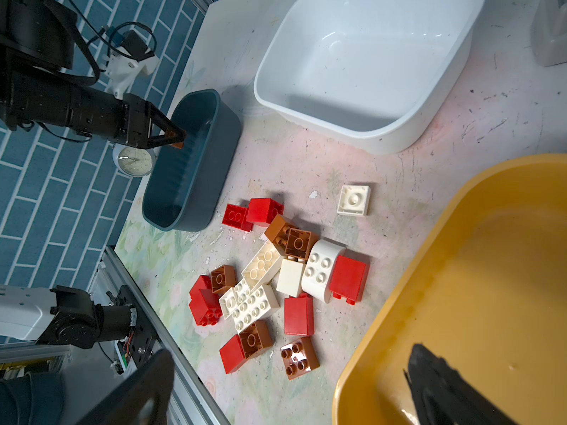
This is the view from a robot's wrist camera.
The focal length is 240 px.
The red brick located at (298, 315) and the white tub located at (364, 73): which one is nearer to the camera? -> red brick
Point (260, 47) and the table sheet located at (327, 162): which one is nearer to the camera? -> table sheet located at (327, 162)
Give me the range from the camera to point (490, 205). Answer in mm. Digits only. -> 190
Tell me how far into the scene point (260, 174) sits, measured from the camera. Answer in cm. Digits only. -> 39.4
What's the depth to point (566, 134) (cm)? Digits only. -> 19.2
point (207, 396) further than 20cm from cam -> yep
